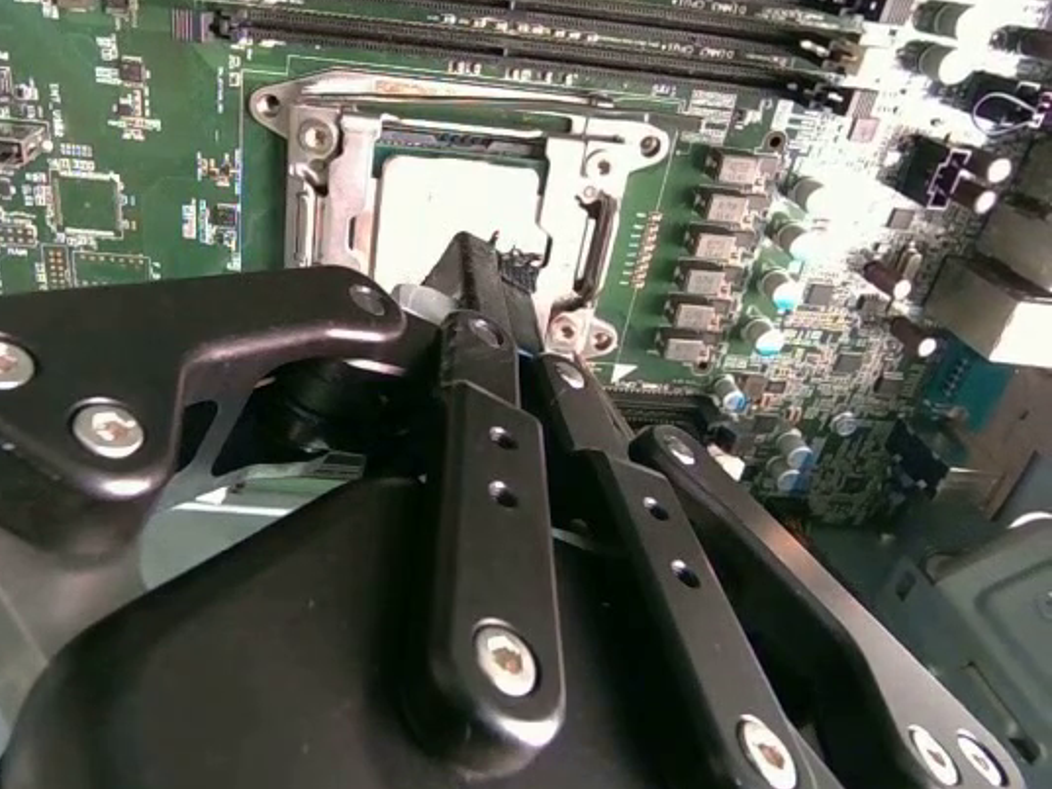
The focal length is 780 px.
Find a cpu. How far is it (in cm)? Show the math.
Position in the image: (455, 185)
Edges: (377, 222), (535, 222)
Span in pixels = 535 - 377 = 158 px
Actual span ~ 4.0 cm
Depth = focal length * actual span / span in pixels = 780 * 4.0 / 158 = 19.7 cm
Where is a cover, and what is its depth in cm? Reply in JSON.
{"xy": [324, 185], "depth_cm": 19.2}
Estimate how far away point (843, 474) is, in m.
0.247
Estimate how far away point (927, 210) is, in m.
0.205
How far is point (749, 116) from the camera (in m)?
0.191
